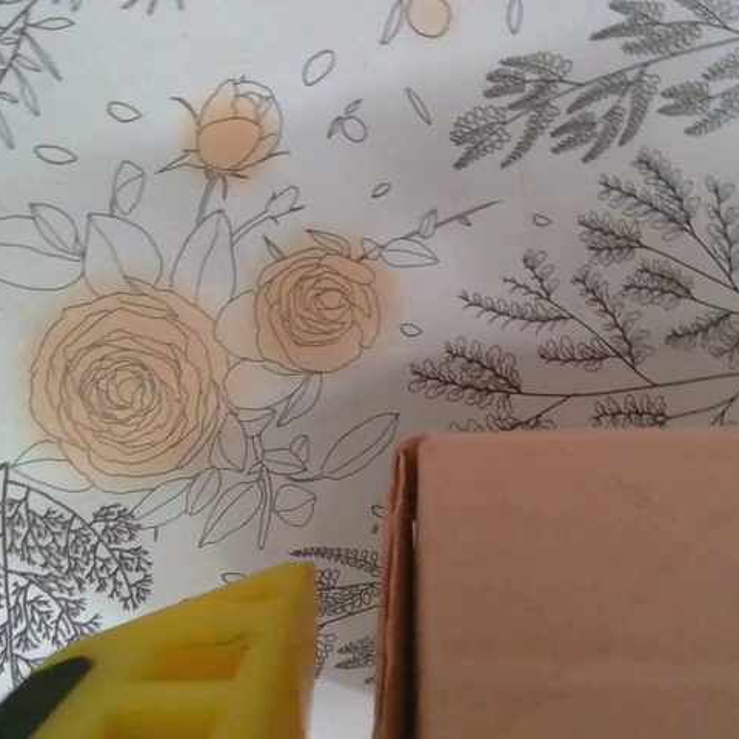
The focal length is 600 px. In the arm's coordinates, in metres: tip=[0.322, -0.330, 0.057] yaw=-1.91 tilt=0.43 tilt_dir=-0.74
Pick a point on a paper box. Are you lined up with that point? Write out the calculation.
Paper box: at (607, 627)
Going straight down, the gripper lands at: (348, 517)
Gap right in the image ≈ 0.021 m
Gap up in the image ≈ 0.005 m, ignoring height (the point only appears below the landing spot because of the viewpoint)
Image right, in the arm's axes = (cos(yaw), sin(yaw)) = (cos(-1.91), sin(-1.91)) = (-0.333, -0.943)
Image up, in the arm's axes = (-sin(yaw), cos(yaw)) = (0.943, -0.333)
Move = gap right * image right + gap up * image up = 0.021 * (-0.333, -0.943) + 0.005 * (0.943, -0.333) = (-0.002, -0.021) m
Goal = tip + move = (0.322, -0.330) + (-0.002, -0.021) = (0.320, -0.351) m
Distance to move = sqrt((-0.002)^2 + (-0.021)^2) = 0.021 m
Lined up (within 0.02 m)? 0.021 >= 0.02, so no
